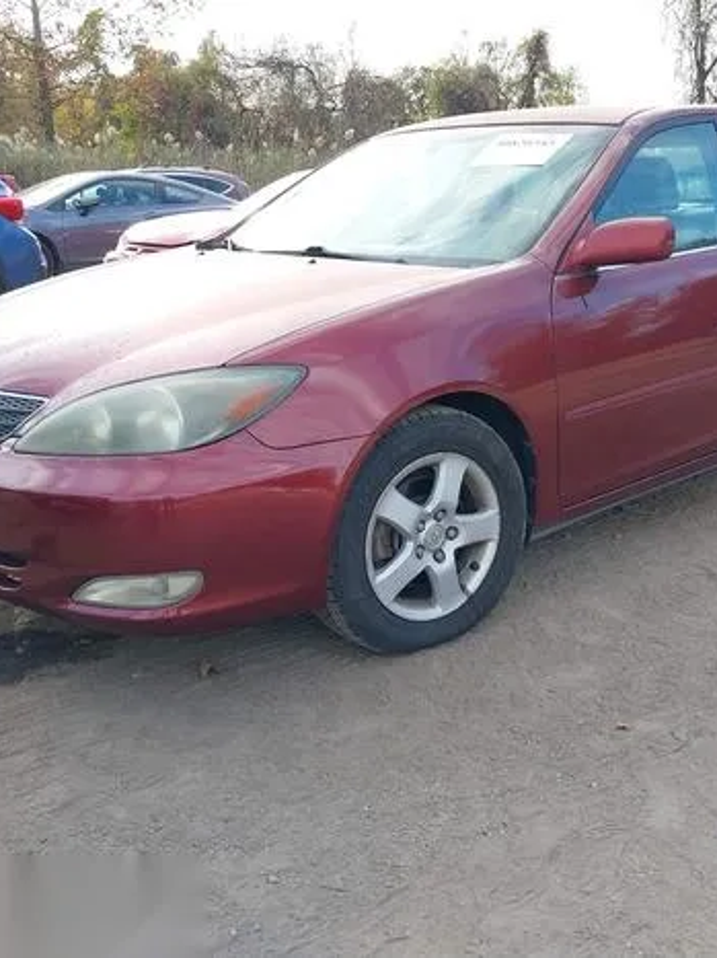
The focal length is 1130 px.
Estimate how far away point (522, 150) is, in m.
4.078
